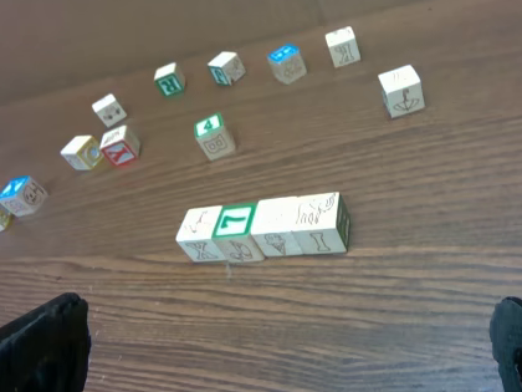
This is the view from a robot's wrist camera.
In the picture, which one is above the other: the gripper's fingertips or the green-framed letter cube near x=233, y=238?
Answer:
the green-framed letter cube near x=233, y=238
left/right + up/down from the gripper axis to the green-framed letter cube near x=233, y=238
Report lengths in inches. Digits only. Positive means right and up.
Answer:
-1.8, -3.3
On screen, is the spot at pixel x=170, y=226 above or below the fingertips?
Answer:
above
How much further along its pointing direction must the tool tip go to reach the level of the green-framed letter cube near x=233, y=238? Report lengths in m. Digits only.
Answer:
0.156
